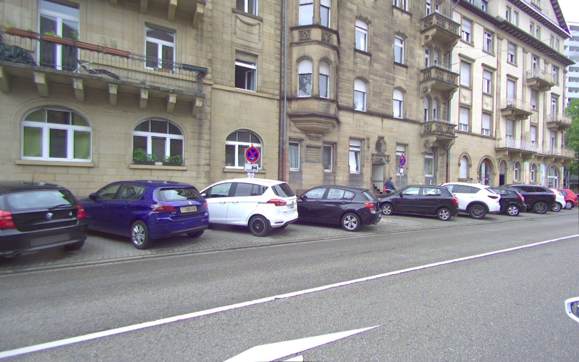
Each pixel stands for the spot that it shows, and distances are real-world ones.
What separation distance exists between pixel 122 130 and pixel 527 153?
34.7 meters

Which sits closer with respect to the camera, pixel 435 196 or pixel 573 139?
pixel 435 196

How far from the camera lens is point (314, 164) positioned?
16.8 metres

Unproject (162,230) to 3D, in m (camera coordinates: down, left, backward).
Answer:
(1.01, 2.87, -6.61)

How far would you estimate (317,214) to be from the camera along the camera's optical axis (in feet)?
33.6

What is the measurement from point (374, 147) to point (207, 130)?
12125 mm

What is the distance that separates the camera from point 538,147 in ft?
106

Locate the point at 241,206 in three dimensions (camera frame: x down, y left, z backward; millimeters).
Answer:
(638, 1456, -8597)

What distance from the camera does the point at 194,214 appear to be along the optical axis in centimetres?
719

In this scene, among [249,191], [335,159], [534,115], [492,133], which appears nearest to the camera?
[249,191]

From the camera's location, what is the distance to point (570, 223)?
12593 mm

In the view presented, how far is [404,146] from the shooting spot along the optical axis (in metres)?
20.9

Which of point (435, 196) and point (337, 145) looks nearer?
point (435, 196)

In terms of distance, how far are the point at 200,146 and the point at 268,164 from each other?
359 centimetres

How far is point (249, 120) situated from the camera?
14.7 meters

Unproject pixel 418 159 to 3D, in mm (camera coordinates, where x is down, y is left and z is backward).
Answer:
(-1682, -9190, -21533)

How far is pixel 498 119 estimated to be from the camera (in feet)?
90.8

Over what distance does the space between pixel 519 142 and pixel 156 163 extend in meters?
31.3

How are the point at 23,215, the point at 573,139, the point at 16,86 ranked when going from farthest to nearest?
the point at 573,139 > the point at 16,86 > the point at 23,215

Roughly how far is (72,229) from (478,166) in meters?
32.2

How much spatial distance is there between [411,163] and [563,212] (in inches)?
348

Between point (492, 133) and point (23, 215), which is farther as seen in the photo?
point (492, 133)

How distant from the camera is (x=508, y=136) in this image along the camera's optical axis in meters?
29.2
